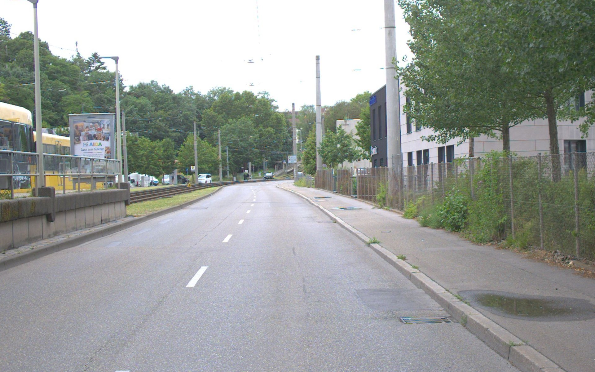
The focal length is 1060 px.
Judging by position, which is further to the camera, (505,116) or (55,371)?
(505,116)

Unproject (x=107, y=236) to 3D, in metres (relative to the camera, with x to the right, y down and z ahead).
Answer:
(-4.43, 1.27, 25.08)

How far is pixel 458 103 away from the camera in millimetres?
27359

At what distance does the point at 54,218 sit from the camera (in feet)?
71.9

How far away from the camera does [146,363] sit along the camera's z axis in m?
8.50

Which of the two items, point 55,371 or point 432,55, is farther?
point 432,55

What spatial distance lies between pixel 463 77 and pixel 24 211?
32.2 feet

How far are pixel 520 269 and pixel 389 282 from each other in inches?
74.7

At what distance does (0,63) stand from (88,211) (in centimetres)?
823

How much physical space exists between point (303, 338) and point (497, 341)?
177 centimetres

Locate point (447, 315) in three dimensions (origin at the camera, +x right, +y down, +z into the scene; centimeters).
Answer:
(165, 144, 1154)

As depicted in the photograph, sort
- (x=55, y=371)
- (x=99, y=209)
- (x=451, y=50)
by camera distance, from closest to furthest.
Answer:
(x=55, y=371) → (x=451, y=50) → (x=99, y=209)

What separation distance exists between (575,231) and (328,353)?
832 centimetres

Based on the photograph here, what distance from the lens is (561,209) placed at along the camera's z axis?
16.4 meters

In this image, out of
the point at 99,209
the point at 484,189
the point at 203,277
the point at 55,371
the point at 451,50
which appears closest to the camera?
the point at 55,371

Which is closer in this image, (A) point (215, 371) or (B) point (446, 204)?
(A) point (215, 371)

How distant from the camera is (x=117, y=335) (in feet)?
32.4

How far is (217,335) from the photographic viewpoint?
995 centimetres

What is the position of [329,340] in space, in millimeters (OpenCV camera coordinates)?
(314, 1448, 9769)

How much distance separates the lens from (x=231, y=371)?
26.6 feet

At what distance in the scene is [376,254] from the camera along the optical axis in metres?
19.6

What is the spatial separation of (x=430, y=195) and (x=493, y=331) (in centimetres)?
2177

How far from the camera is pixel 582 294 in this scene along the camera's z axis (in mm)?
12025
